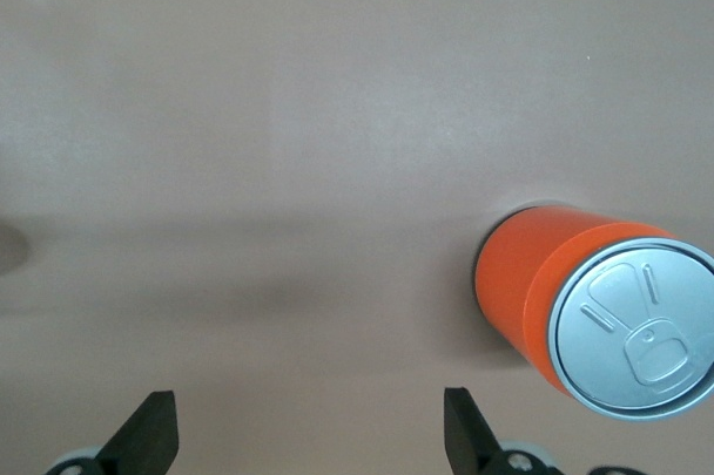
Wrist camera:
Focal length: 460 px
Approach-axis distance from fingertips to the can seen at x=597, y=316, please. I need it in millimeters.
214 mm.
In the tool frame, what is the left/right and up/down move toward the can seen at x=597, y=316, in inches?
Right 9.0 in and down 1.5 in.
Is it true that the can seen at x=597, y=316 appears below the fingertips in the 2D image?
No.
